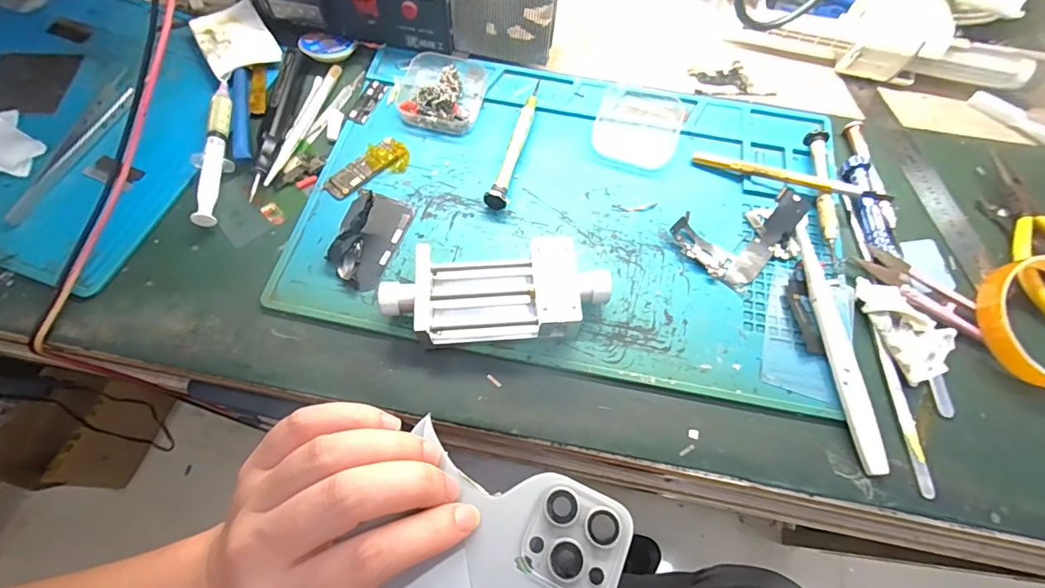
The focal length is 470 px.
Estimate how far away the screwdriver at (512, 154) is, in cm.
35.7
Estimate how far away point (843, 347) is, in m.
0.292
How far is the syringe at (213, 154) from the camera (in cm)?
34.6
